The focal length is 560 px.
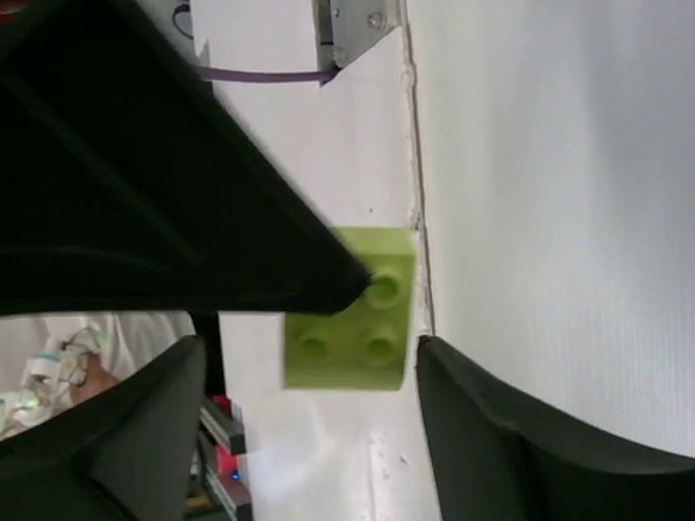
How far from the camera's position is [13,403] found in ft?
3.241

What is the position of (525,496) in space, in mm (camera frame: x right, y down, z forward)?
(24, 32, 76)

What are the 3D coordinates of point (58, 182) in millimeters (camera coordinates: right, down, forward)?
(-52, -14, 97)

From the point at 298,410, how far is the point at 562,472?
0.544 m

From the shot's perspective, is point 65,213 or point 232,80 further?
point 232,80

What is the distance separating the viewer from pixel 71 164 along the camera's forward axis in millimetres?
97

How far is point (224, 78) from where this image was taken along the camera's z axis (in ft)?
2.416

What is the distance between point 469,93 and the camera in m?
0.301

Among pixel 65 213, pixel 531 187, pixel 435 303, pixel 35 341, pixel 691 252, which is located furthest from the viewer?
pixel 35 341

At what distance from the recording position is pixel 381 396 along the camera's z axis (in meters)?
0.413

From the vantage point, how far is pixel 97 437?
8.0 cm

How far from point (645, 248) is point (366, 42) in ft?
0.792

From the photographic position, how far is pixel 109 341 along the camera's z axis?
1.042 metres

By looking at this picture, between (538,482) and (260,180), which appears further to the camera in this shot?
(260,180)

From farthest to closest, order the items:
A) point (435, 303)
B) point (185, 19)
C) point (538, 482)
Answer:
1. point (185, 19)
2. point (435, 303)
3. point (538, 482)

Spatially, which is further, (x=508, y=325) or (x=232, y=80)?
(x=232, y=80)

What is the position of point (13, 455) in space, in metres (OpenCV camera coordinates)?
(-0.045, 0.026, 0.071)

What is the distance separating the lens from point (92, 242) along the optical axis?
0.334ft

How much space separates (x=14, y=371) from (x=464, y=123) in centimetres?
101.1

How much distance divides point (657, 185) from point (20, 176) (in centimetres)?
20.8

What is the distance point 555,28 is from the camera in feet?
0.808

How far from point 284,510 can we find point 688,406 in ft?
1.866

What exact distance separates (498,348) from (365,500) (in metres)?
0.228
